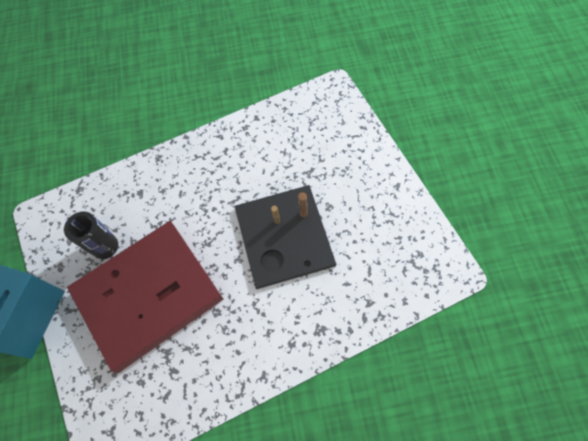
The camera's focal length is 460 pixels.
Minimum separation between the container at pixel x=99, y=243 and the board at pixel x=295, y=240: 5.2 inches
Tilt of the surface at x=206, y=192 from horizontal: 0 degrees
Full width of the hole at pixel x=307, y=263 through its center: 0.3 inches
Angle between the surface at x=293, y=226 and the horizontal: 0 degrees
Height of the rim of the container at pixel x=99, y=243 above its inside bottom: 1.9 inches
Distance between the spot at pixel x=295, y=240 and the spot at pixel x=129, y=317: 7.1 inches
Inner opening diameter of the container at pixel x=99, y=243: 0.9 inches
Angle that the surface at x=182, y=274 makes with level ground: 0 degrees
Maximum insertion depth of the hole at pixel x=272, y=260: 0.2 inches
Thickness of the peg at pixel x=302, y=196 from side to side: 0.3 inches
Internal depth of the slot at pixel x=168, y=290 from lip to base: 0.3 inches
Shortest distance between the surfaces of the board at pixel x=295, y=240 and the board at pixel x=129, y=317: 1.3 inches
